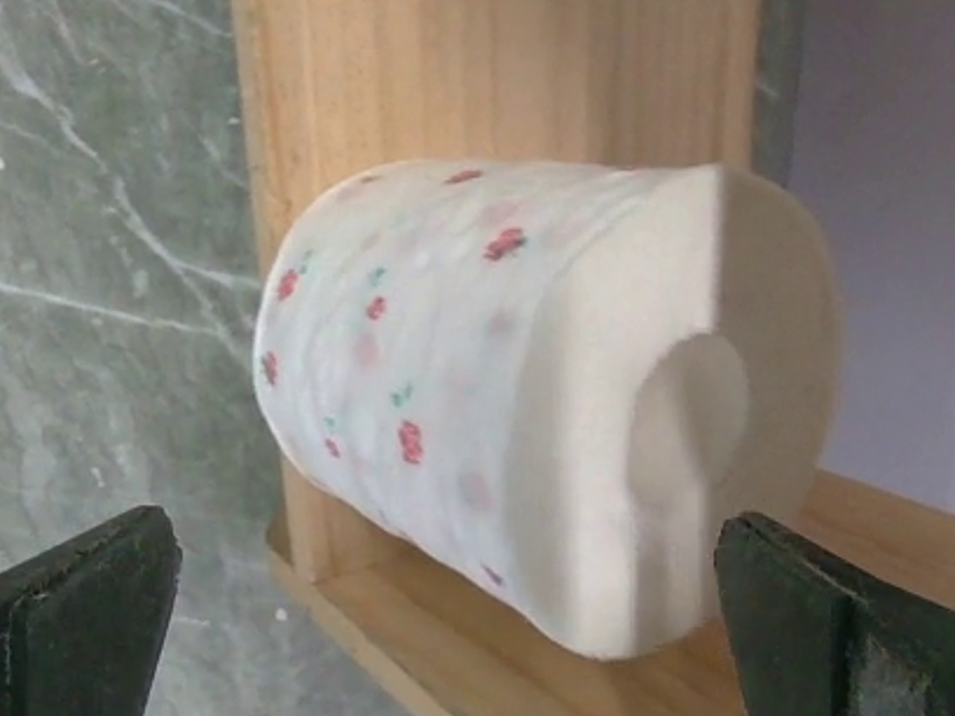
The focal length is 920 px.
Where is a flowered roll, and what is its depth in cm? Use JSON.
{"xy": [488, 401], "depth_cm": 17.7}
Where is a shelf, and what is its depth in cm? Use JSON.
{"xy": [488, 3], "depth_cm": 27.4}
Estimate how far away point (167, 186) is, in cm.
29.8
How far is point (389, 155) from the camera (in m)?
0.269
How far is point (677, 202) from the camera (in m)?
0.180
